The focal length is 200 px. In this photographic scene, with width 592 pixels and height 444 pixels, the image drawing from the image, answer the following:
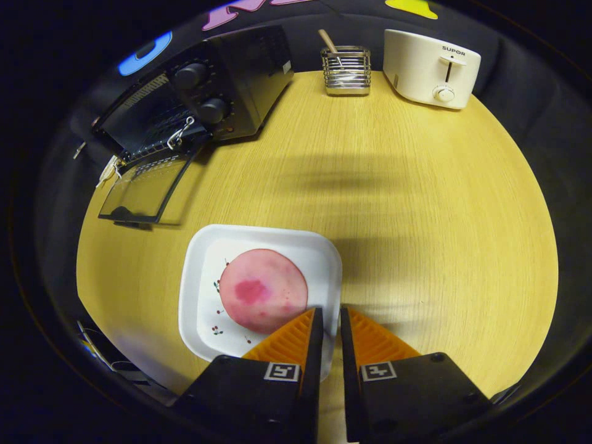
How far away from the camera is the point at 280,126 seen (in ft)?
0.83

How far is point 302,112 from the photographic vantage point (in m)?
0.25

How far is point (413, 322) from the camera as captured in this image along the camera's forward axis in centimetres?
12.8

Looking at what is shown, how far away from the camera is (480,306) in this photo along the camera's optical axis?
11.2 centimetres

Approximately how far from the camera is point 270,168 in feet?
0.75

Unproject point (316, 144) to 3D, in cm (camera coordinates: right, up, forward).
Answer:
(2.0, 10.7, 22.6)

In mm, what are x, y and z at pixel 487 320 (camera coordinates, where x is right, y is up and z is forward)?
(177, -110, 102)

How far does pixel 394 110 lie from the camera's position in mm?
222

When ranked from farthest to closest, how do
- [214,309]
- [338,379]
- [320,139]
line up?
1. [320,139]
2. [214,309]
3. [338,379]

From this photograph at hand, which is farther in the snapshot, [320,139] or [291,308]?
[320,139]

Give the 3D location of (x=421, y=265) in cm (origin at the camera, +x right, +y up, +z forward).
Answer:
(10.7, -4.3, 14.6)

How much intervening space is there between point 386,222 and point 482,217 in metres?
0.11

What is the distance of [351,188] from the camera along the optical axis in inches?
7.61

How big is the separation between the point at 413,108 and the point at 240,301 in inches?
14.05

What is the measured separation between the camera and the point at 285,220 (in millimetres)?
197

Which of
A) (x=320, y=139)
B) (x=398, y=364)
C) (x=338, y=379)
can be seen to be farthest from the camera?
(x=320, y=139)

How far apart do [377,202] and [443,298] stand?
12.1 centimetres

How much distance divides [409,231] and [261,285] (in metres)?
0.14

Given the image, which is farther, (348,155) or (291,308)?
(348,155)

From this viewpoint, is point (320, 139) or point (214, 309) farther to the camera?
point (320, 139)

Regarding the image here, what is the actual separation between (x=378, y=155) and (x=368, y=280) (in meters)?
0.15

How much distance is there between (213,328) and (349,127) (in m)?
0.31

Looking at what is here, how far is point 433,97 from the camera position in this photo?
188 millimetres
